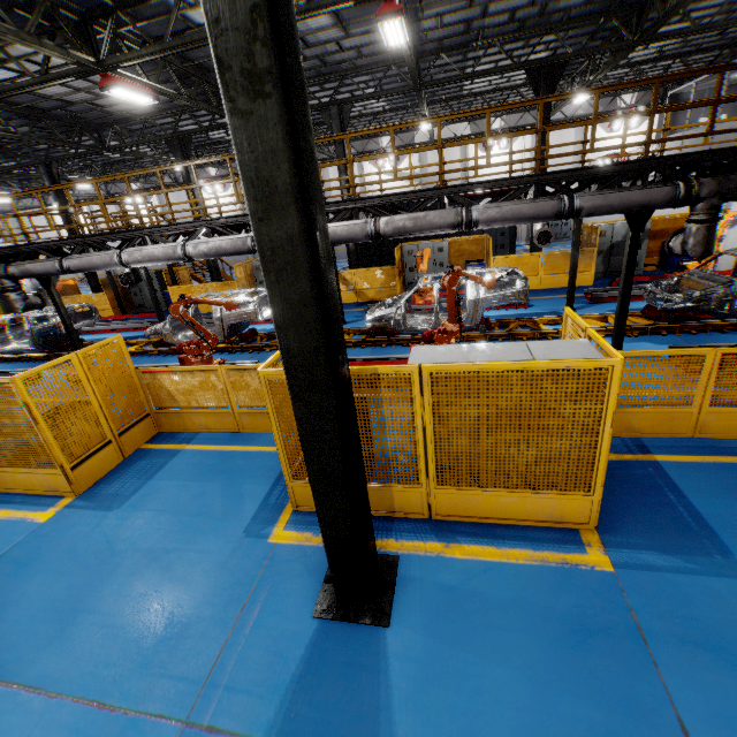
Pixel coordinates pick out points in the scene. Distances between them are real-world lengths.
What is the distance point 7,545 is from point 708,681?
8.51 metres

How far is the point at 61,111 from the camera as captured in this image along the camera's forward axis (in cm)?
1516

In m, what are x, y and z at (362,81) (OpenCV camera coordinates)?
(-0.28, -12.79, 16.41)

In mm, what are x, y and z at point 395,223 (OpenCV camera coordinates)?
(601, -3211, 8188)

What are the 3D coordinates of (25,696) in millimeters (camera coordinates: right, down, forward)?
(-3310, 3166, 3561)

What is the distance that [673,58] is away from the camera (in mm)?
18281

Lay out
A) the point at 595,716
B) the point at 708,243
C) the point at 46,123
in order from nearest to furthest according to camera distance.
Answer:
the point at 595,716 < the point at 708,243 < the point at 46,123

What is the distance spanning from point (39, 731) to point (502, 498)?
16.6 ft

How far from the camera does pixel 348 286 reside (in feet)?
56.6

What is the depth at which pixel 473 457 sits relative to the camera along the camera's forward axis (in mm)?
4469

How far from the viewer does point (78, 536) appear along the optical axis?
5.45m

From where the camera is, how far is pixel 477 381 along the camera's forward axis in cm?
422

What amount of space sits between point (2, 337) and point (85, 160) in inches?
637

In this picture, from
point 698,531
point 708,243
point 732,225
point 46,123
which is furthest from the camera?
point 46,123

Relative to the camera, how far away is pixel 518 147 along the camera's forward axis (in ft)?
89.4

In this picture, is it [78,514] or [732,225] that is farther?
[732,225]

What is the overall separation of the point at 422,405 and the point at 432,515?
1.67 m

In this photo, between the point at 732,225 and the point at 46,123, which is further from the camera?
the point at 46,123

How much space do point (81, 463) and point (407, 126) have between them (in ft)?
29.9

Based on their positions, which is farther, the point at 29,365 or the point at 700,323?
the point at 29,365

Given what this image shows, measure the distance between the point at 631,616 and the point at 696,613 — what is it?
23.4 inches

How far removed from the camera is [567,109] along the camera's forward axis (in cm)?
2583

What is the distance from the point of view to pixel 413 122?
25.7 feet
